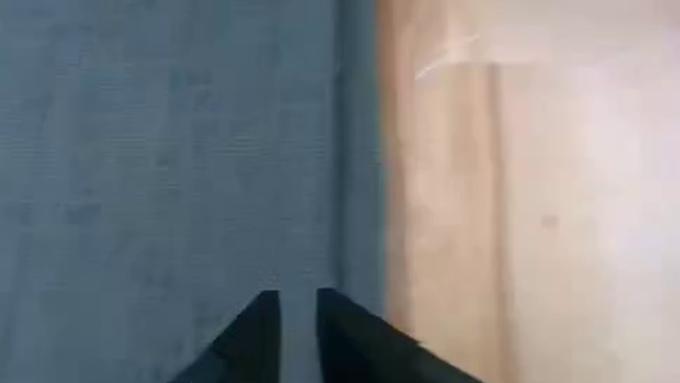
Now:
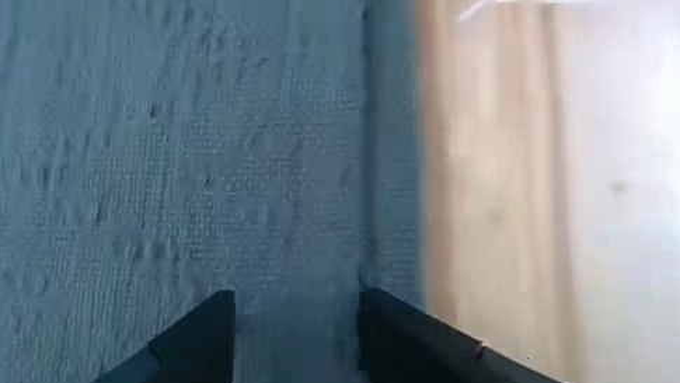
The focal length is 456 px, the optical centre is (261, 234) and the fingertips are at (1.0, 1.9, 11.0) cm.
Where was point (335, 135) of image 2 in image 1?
[312, 180]
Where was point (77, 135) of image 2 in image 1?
[100, 180]
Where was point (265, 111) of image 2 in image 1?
[254, 159]
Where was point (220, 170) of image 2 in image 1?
[220, 208]
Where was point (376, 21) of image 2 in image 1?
[346, 83]
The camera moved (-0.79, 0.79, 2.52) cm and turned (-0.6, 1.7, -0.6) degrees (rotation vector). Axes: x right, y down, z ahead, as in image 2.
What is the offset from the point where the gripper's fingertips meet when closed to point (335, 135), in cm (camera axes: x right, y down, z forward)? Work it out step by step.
Match in image 1: (312, 180)
Lens distortion: small
With the camera's turn undone = (312, 180) rotated by (0.6, -1.7, 0.6) degrees = (299, 176)
Parallax in y = 176 - 135 = 41 px
Pixels from centre = 176 - 234 = -58 px
Depth = (focal length × move down - pixels from centre × move ahead) / parallax = (456 × 0.79 - (-58) × 2.52) / 41 = (360.24 - (-146.16)) / 41 = 506.4 / 41 = 12.4 cm
Right of the camera = (x - centre x) × depth / focal length = (335 - 261) × 12.4 / 456 = 2.0 cm
Down from the camera = (y - centre y) × depth / focal length = (135 - 234) × 12.4 / 456 = -2.7 cm
From the fingertips = (right, down, depth) - fingertips = (2.0, -2.7, 12.4) - (1.0, 1.9, 11.0) = (1.0, -4.6, 1.4) cm
Is that point where the fingertips would close? no
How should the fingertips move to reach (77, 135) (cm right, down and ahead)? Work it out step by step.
Match in image 1: (100, 180)
Lens distortion: small
With the camera's turn undone = (100, 180) rotated by (0.6, -1.7, 0.6) degrees = (85, 173)
Parallax in y = 173 - 135 = 38 px
Pixels from centre = 173 - 234 = -61 px
Depth = (focal length × move down - pixels from centre × move ahead) / parallax = (456 × 0.79 - (-61) × 2.52) / 38 = (360.24 - (-153.72)) / 38 = 513.96 / 38 = 13.5 cm
Right of the camera = (x - centre x) × depth / focal length = (77 - 261) × 13.5 / 456 = -5.4 cm
Down from the camera = (y - centre y) × depth / focal length = (135 - 234) × 13.5 / 456 = -2.9 cm
From the fingertips = (right, down, depth) - fingertips = (-5.4, -2.9, 13.5) - (1.0, 1.9, 11.0) = (-6.4, -4.8, 2.5) cm
Is that point where the fingertips would close? no
